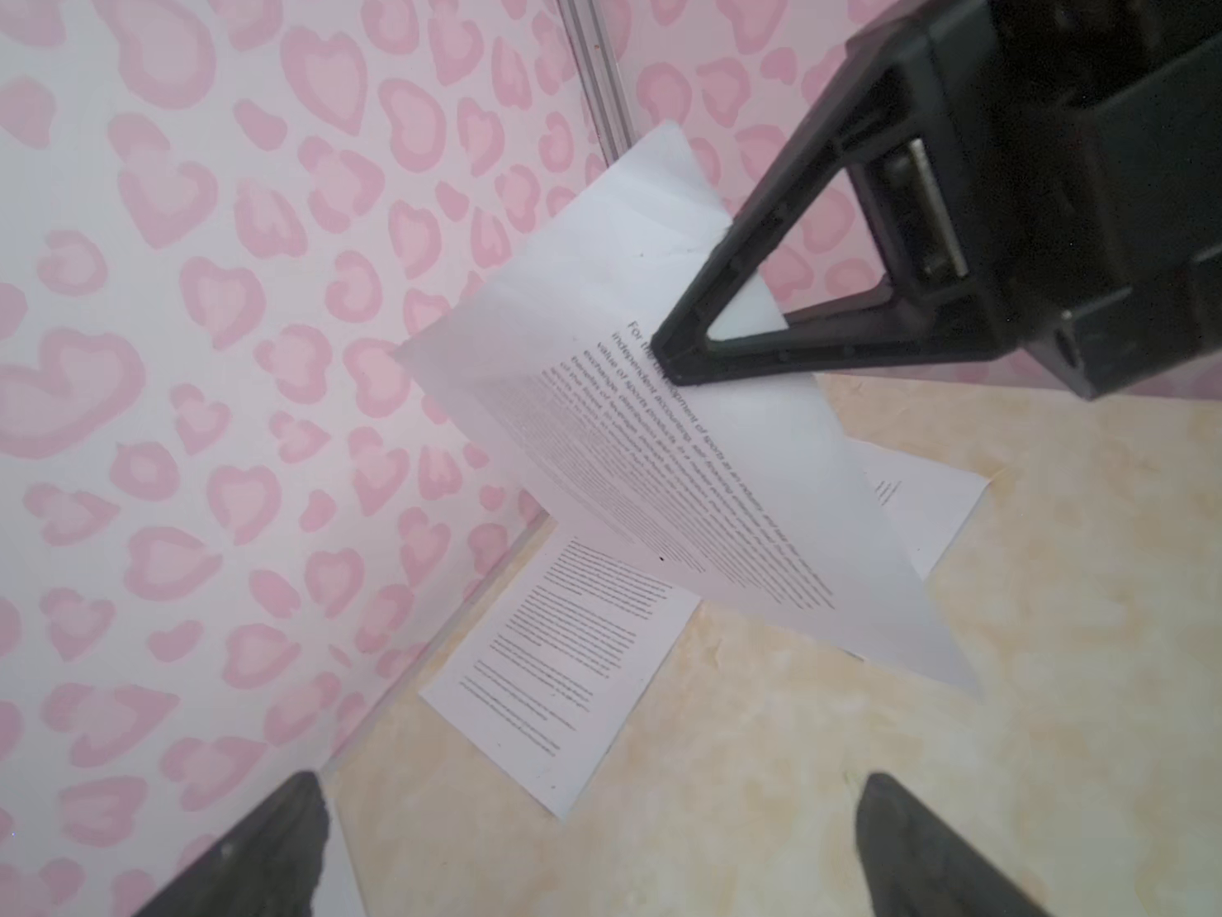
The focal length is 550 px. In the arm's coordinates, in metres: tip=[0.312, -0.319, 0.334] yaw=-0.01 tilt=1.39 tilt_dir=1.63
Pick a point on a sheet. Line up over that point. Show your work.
Sheet: pixel (708, 482)
Where the gripper would land: below the picture
Error right in the picture ≈ 0.035 m
Error up in the picture ≈ 0.105 m
Picture right, in the arm's axes = (cos(yaw), sin(yaw)) = (cos(-0.01), sin(-0.01)) = (1.000, -0.010)
Picture up, in the arm's axes = (-sin(yaw), cos(yaw)) = (0.010, 1.000)
Move = error right × picture right + error up × picture up = 0.035 × (1.000, -0.010) + 0.105 × (0.010, 1.000) = (0.036, 0.105) m
Target = tip + move = (0.312, -0.319) + (0.036, 0.105) = (0.348, -0.214) m
Distance to move = √(0.036² + 0.105²) = 0.111 m
Lined up before moving (within 0.02 m)? 0.111 ≥ 0.02, so no
